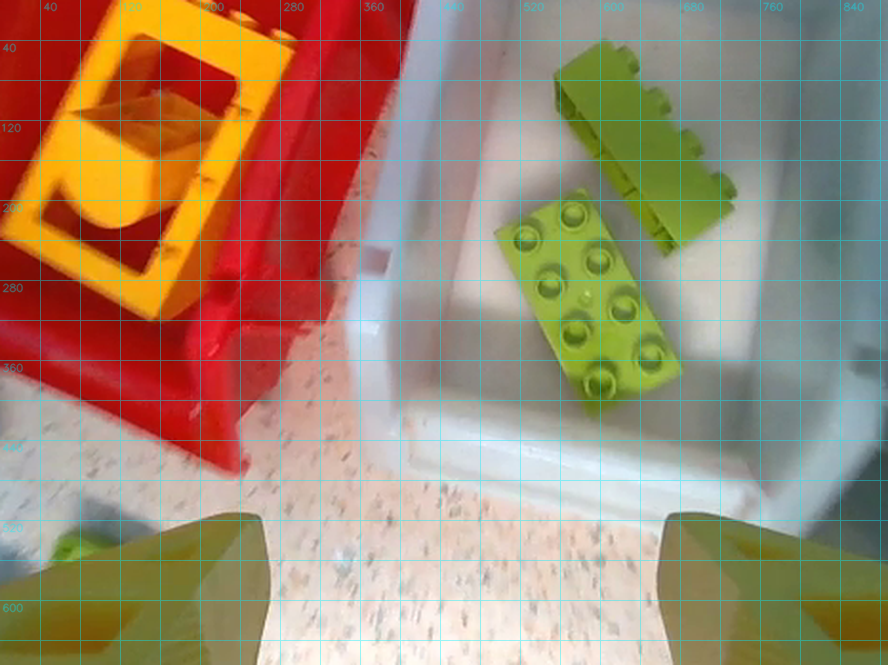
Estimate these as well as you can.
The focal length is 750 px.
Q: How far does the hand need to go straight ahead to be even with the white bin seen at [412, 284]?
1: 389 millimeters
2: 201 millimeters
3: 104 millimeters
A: 3
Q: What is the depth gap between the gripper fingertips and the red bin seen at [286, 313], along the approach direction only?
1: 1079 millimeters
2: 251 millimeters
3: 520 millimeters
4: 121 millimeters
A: 4
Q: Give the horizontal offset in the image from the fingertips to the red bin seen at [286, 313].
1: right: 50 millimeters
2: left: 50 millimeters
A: 2
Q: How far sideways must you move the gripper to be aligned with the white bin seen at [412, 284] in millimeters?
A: Left: 12 millimeters.
